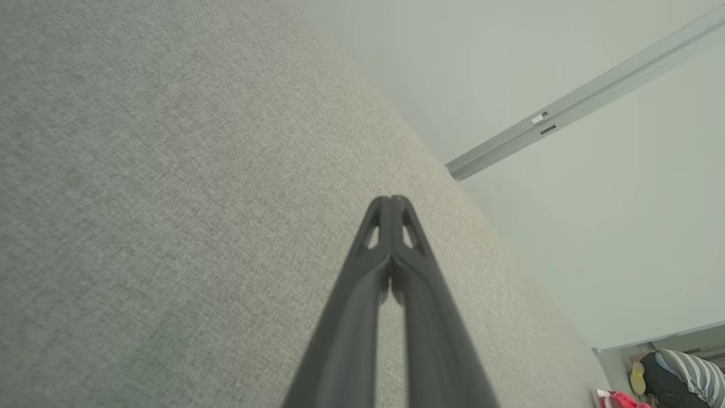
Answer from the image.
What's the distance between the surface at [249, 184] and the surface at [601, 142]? 70.1 cm
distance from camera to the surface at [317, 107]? 27.4 cm
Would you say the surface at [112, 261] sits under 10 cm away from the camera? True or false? false
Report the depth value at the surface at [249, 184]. 19.1 cm
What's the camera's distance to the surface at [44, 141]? 13.0 cm
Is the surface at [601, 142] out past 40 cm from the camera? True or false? true
